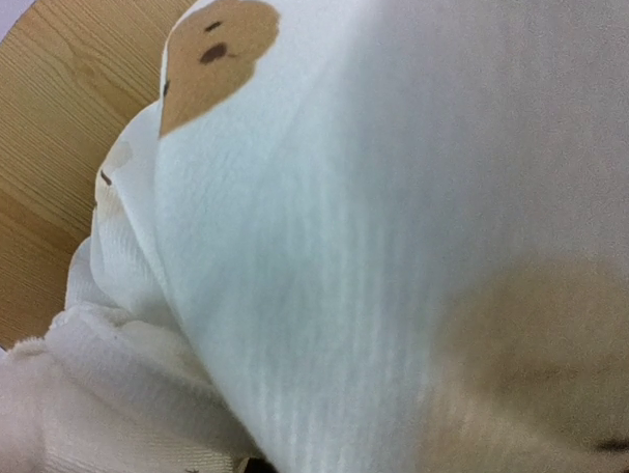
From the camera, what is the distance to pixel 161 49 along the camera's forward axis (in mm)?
215

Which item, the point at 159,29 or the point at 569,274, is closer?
the point at 569,274

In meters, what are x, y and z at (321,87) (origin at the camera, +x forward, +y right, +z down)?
(0.058, 0.001, -0.026)

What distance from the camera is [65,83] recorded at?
0.173 m

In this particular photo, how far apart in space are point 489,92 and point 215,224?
5.0 cm

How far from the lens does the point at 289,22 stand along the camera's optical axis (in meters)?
0.061

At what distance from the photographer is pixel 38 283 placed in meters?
0.184

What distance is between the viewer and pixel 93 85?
18.8 centimetres

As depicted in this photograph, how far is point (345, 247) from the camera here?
0.170ft

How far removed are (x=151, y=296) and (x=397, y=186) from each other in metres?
0.067

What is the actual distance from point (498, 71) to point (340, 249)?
3.9 cm

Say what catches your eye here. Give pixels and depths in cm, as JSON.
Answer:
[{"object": "headboard", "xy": [50, 144], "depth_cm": 17.6}]

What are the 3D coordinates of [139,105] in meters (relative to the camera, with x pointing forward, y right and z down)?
(0.215, -0.120, -0.091)

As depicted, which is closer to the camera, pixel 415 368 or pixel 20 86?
pixel 415 368

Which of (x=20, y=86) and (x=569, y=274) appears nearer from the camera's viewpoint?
(x=569, y=274)

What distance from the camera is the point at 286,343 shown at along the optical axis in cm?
5.2

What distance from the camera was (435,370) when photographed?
4.6cm

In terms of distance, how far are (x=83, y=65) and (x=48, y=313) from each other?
0.167m
